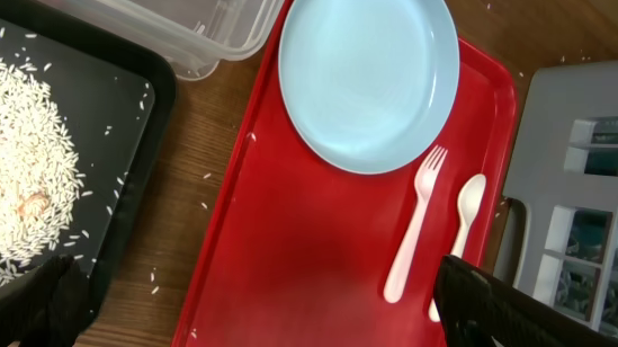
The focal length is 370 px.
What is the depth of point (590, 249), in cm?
33.9
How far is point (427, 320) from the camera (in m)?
0.372
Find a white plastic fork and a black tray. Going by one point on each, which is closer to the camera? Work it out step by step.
White plastic fork: pixel (429, 170), depth ≈ 36.3 cm
Black tray: pixel (108, 74), depth ≈ 25.7 cm
Comparison: 25.7 < 36.3
Closer: black tray
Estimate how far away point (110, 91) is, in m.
0.258
